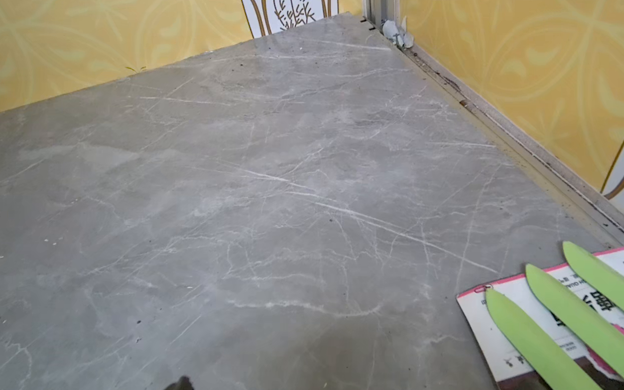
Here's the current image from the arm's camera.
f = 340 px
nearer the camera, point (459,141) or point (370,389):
point (370,389)
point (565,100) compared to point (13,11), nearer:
point (565,100)
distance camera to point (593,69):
24.1 cm
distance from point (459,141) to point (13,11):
47.6 cm
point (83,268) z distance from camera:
23.8 cm
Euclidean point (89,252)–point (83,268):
1.3 cm
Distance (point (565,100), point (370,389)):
26.9 cm
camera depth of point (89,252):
24.8 cm
